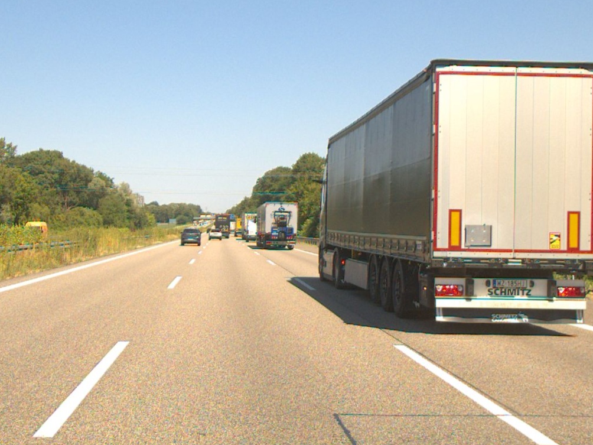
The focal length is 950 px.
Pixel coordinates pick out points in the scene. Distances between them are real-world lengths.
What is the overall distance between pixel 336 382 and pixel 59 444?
376 centimetres

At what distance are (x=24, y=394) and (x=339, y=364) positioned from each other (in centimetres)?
403

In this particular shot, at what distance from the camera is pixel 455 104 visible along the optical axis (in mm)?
13180

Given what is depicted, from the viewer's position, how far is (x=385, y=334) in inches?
582

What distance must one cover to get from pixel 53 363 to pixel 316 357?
10.6ft

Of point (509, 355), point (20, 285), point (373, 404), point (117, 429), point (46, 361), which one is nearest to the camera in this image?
point (117, 429)

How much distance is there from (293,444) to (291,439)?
0.21m

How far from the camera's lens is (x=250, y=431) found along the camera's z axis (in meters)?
7.49

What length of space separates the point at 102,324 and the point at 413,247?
207 inches

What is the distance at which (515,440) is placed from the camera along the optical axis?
733 cm

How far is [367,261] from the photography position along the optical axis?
23.4m

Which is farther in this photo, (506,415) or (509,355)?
(509,355)

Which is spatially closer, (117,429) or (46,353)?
(117,429)

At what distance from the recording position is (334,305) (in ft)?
66.7

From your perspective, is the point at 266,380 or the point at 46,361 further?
the point at 46,361

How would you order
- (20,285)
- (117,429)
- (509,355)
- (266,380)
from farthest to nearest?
(20,285) > (509,355) > (266,380) > (117,429)

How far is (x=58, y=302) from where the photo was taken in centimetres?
1976

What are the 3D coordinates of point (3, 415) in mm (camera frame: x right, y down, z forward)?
(-2458, 1542, 7899)

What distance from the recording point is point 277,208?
247 ft

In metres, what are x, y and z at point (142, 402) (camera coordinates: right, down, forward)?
(-1.40, 1.56, 8.60)

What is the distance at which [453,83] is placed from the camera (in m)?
13.4

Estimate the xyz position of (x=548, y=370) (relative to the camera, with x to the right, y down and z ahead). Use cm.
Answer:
(291, 163, 1120)

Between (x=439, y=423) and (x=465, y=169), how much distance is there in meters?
6.28
